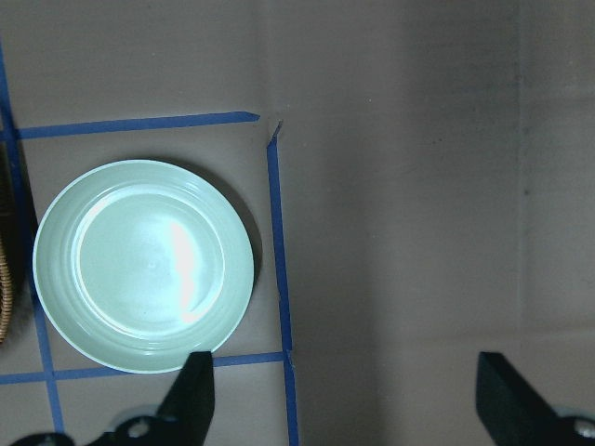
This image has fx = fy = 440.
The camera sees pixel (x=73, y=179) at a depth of 408 millimetres.
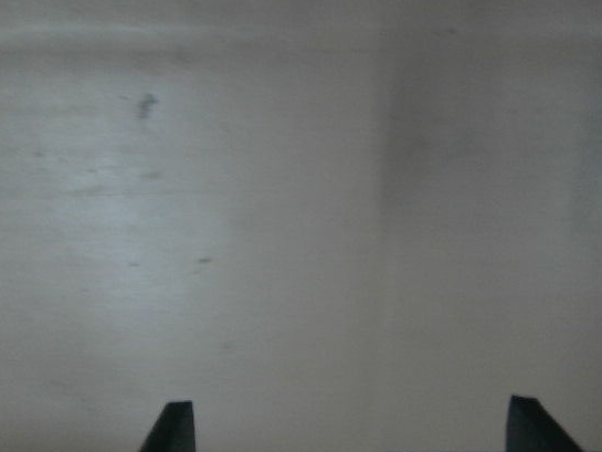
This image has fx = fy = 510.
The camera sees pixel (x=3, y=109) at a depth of 245 millimetres.
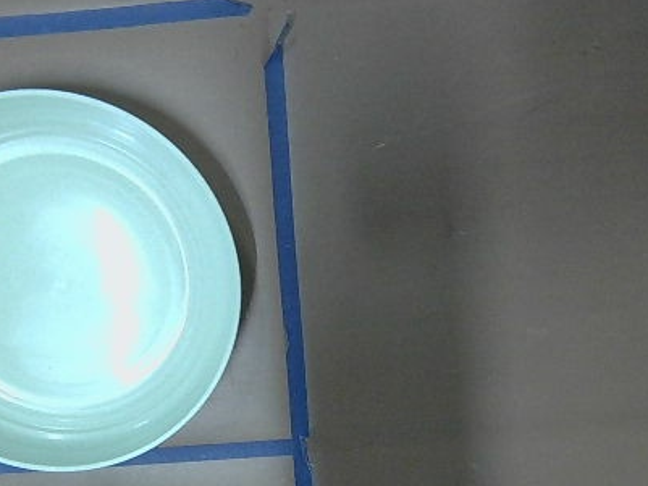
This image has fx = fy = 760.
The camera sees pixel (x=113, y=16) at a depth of 381 millimetres.
